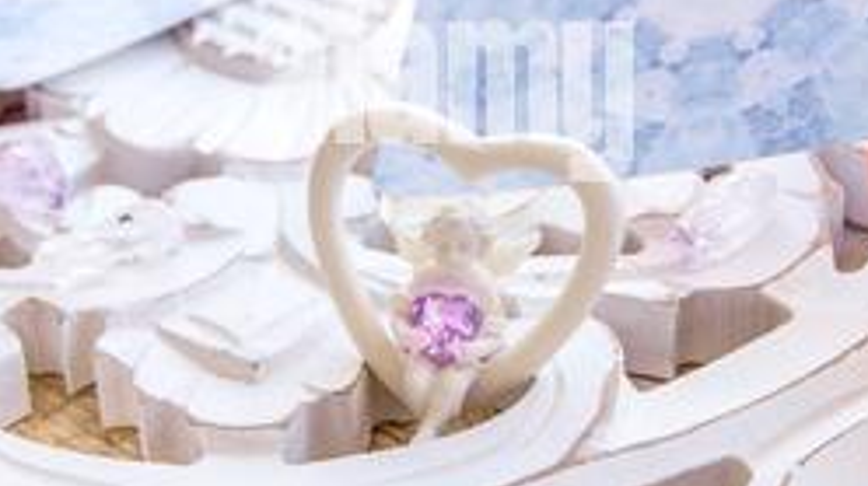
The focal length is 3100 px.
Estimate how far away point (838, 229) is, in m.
0.60
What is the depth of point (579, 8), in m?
0.60
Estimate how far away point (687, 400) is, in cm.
55.5
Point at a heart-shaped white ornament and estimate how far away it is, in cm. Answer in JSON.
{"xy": [467, 169], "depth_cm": 52.3}
